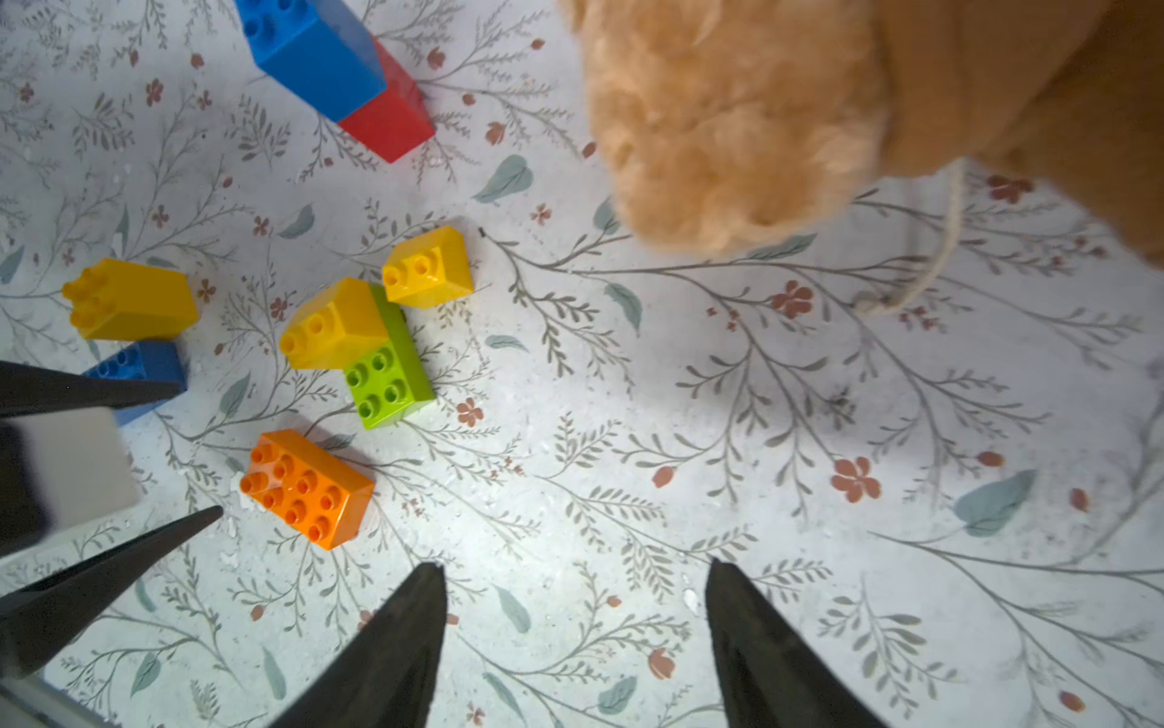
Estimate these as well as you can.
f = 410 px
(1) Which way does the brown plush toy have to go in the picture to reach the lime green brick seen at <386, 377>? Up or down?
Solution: down
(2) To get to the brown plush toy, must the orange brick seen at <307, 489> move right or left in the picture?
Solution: right
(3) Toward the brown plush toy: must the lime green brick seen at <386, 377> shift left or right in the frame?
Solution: right
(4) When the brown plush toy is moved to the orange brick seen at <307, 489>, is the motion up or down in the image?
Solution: down
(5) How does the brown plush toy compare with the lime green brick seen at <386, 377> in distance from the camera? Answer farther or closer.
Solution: closer
